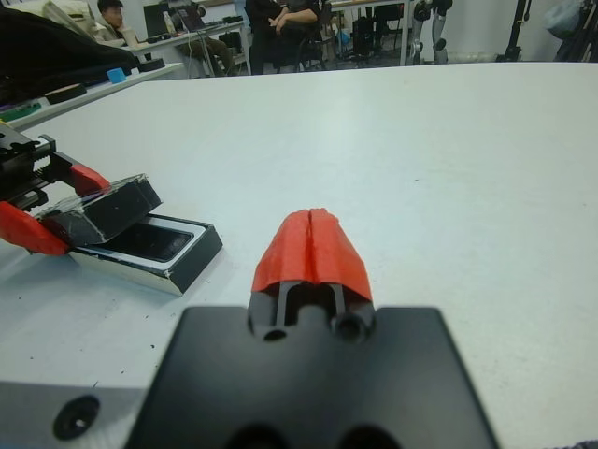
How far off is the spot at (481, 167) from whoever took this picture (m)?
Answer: 0.245 m
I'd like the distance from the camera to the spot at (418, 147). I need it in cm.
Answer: 29.2 cm
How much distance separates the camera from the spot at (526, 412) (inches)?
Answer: 4.2 in
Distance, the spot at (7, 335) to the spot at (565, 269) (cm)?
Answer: 34.2 cm
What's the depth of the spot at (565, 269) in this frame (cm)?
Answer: 15.3 cm
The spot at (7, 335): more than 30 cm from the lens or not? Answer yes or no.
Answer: no
